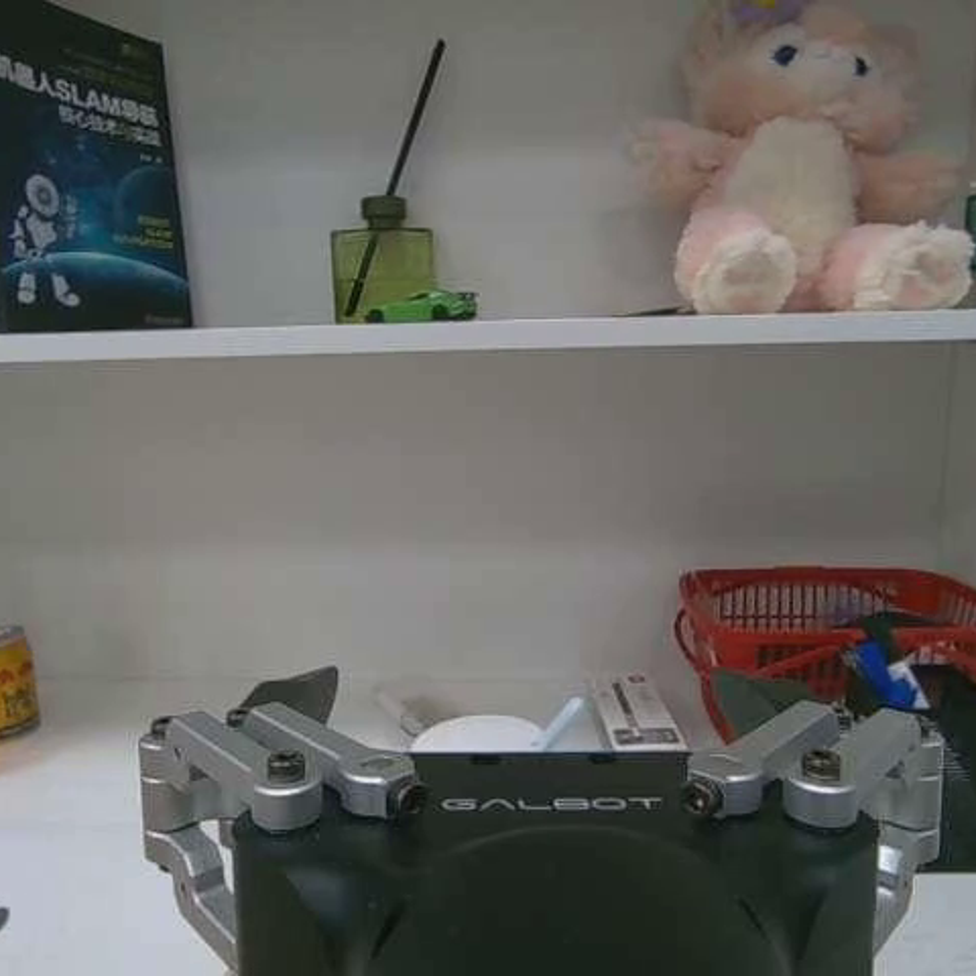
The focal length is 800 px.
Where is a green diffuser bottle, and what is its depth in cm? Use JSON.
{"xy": [385, 263], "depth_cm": 70.0}
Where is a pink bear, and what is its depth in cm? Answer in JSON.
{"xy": [810, 214], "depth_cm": 58.3}
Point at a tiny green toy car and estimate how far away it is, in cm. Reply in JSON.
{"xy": [430, 306], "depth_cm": 53.4}
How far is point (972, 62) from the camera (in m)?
0.68
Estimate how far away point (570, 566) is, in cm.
78.1
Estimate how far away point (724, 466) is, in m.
0.76
